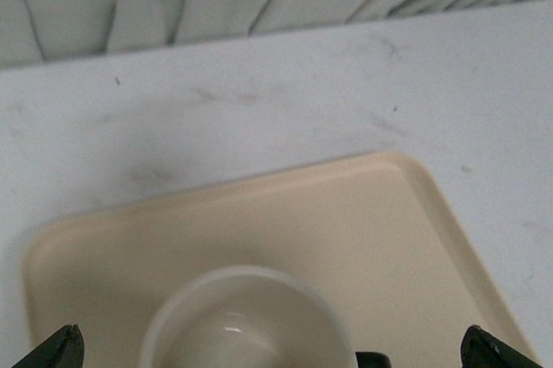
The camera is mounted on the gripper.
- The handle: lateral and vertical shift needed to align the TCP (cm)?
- Right 6.4 cm; down 9.5 cm.
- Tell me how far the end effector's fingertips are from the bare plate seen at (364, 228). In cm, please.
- 25.1 cm.
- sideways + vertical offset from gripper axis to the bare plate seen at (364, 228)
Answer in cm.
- Right 9.5 cm; down 9.5 cm.
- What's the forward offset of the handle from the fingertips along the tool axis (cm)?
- 8.1 cm.
